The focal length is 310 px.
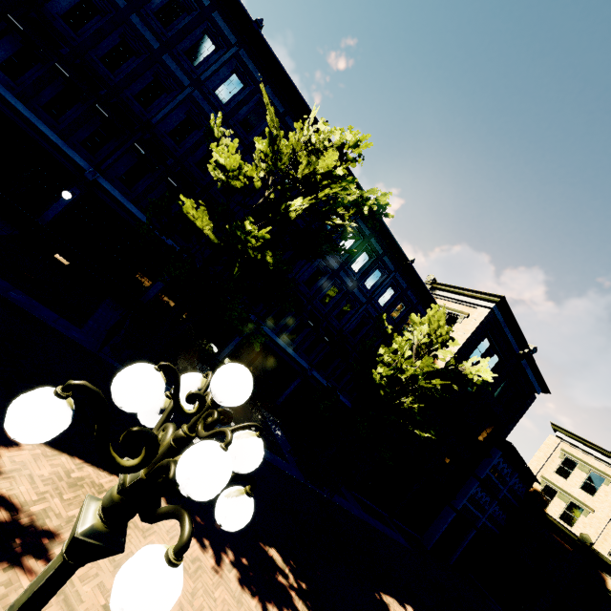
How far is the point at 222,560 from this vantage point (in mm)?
6203

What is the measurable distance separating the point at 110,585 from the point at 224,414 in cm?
464

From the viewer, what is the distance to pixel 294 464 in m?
14.3

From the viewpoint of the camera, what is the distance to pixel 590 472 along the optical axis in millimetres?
25156

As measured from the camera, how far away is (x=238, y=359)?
58.5ft

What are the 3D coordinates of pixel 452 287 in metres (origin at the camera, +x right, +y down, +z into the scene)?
(10.71, -1.28, 22.19)

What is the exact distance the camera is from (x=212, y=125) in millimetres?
10078

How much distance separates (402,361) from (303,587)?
8950mm

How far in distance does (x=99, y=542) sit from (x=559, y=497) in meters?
35.5

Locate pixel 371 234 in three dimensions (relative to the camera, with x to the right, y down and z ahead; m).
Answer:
(4.22, -4.52, 19.42)

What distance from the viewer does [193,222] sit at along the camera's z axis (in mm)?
8711

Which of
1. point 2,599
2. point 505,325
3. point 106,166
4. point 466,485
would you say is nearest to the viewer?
point 2,599

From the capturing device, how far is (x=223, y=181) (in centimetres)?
930

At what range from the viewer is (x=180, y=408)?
1.68 metres

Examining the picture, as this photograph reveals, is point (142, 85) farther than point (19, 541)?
Yes

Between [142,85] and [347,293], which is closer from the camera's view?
[142,85]

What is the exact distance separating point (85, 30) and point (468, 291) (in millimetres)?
24030

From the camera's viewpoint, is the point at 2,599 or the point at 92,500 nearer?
the point at 92,500

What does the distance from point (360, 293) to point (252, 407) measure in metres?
9.76

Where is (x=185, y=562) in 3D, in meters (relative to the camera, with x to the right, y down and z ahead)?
(-2.15, 4.62, 5.49)

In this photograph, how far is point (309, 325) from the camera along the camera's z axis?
18031 millimetres

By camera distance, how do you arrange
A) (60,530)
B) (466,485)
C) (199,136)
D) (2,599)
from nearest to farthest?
(2,599), (60,530), (199,136), (466,485)

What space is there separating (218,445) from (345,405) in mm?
21354
